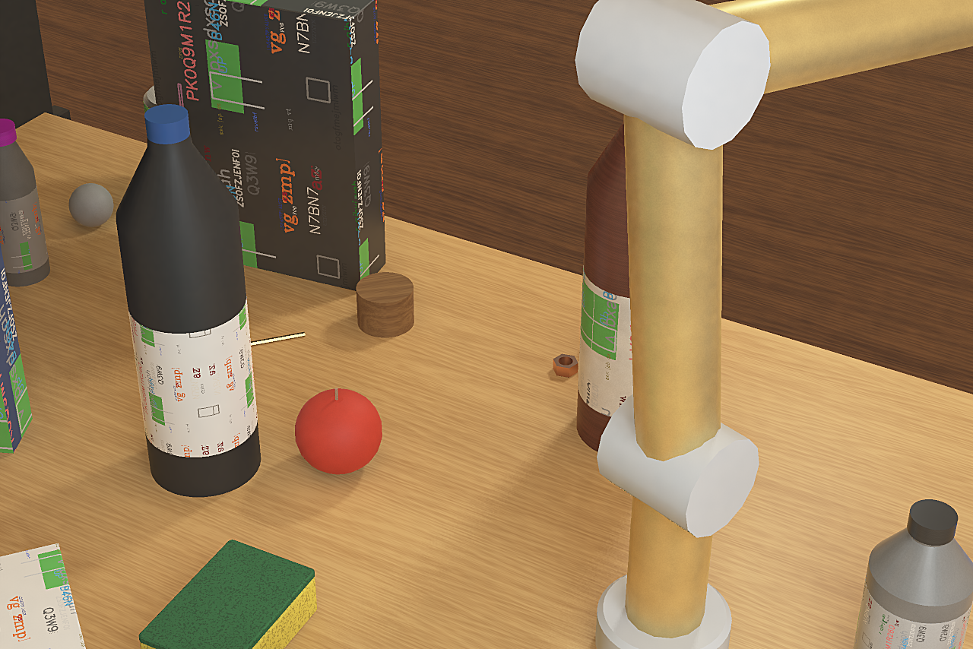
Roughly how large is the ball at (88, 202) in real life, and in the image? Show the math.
Physical size ≈ 4.2 cm
Endpoints: (75, 189), (106, 220)
Apparent size = √((106 − 75)² + (220 − 189)²) = 44 px
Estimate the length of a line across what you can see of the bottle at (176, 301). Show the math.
Physical size ≈ 8.7 cm
Endpoints: (127, 308), (246, 292)
Apparent size = √((246 − 127)² + (308 − 292)²) = 120 px
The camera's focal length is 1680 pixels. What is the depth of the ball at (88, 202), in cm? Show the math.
Distance from the camera = focal length × physical size ÷ apparent size = 1680 × 4.2 ÷ 44 = 160.4 cm
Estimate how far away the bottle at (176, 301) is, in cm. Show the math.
Distance from the camera = focal length × physical size ÷ apparent size = 1680 × 8.7 ÷ 120 = 121.8 cm
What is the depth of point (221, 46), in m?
1.47
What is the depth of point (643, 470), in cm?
106.0
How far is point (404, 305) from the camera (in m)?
1.48
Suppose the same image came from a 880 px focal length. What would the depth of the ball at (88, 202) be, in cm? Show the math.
Distance from the camera = focal length × physical size ÷ apparent size = 880 × 4.2 ÷ 44 = 84.0 cm
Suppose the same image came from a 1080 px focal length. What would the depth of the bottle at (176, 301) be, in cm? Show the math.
Distance from the camera = focal length × physical size ÷ apparent size = 1080 × 8.7 ÷ 120 = 78.3 cm
